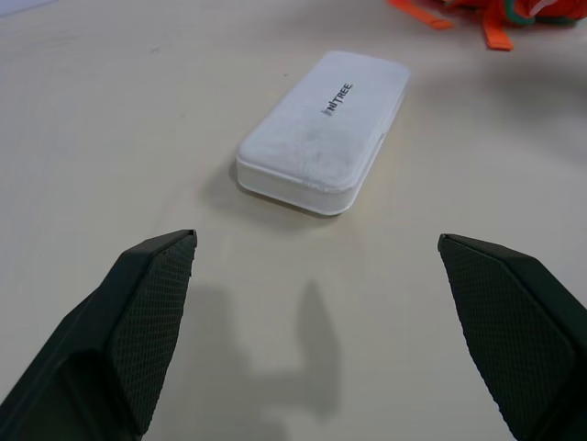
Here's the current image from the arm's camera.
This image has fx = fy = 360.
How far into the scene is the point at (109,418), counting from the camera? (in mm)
The depth of the point at (109,418) is 63 millimeters.

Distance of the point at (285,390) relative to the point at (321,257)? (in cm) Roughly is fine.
The segment joining the point at (321,257) and the point at (285,390) has a length of 7 centimeters.

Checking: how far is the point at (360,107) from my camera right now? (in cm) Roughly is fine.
The point at (360,107) has a depth from the camera of 23 centimeters.

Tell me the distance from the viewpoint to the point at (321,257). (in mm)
In camera coordinates, the point at (321,257) has a depth of 193 millimeters.

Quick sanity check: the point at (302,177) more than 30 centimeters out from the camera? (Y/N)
N

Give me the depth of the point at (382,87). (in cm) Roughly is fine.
The camera is separated from the point at (382,87) by 24 centimeters.

